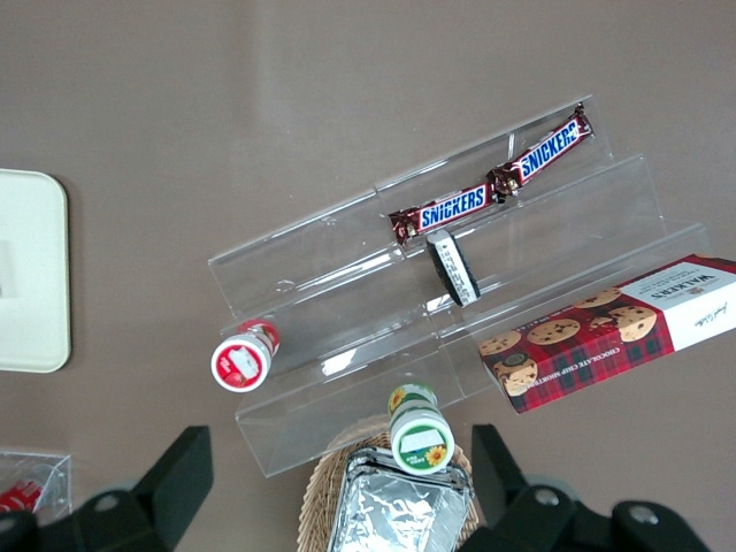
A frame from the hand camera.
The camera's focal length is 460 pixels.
How far away from the viewer does the spot at (x=242, y=165) sit?
(A) 56.0 cm
(B) 156.7 cm
(C) 78.9 cm
(D) 111.2 cm

A

Estimate how far from the lens the spot at (x=261, y=516) is.
(A) 129.6 cm
(B) 63.2 cm
(C) 545.0 cm
(D) 265.8 cm

B

Which is closest to the camera between the spot at (x=518, y=354) and the spot at (x=610, y=383)?
(A) the spot at (x=518, y=354)
(B) the spot at (x=610, y=383)

A

Which is nearer in depth, the spot at (x=604, y=296) or the spot at (x=607, y=230)?
(A) the spot at (x=604, y=296)
(B) the spot at (x=607, y=230)

A

How far is the spot at (x=137, y=261) from me, looking through this camera?
(A) 141.9 cm
(B) 36.5 cm
(C) 57.4 cm
(D) 90.3 cm

C

